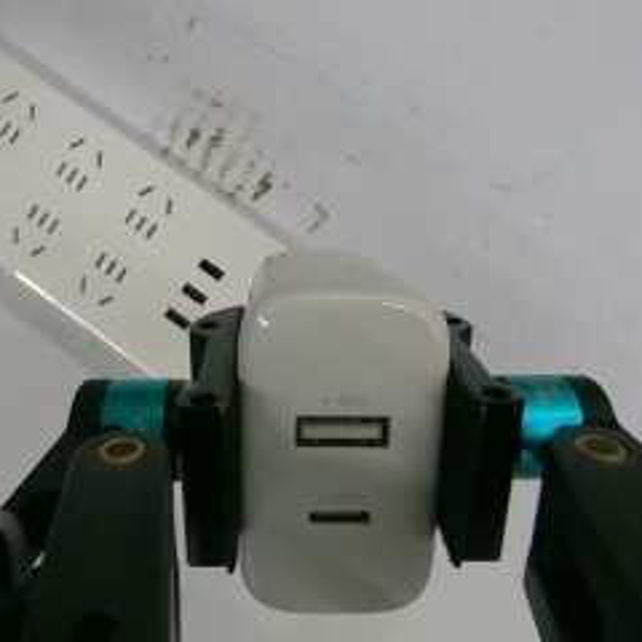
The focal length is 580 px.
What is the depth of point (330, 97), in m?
0.297
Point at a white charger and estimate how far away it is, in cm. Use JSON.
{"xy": [346, 341], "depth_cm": 8.4}
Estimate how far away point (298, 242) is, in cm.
29.7
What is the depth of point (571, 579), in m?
0.068
